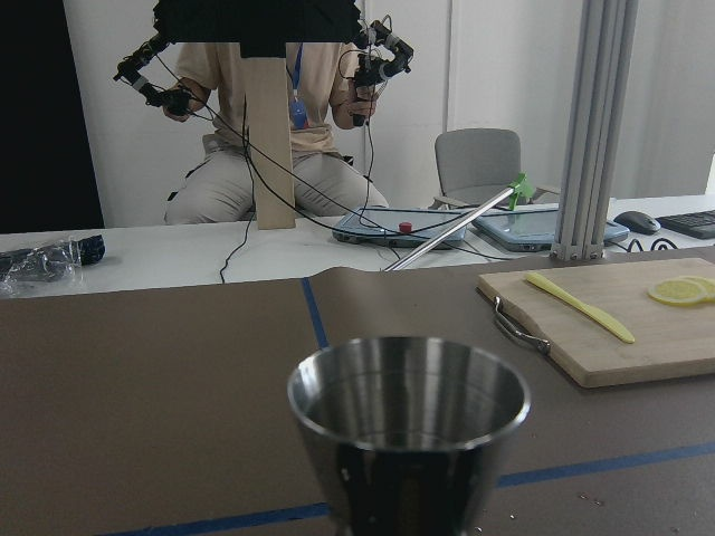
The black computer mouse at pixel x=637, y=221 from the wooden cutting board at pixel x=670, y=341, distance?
The distance is about 86.5 cm.
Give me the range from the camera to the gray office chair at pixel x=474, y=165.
The depth is 228.3 cm.
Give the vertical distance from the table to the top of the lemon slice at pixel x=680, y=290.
Its top is 2.6 cm up.
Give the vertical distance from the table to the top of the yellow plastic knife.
It reaches 2.2 cm.
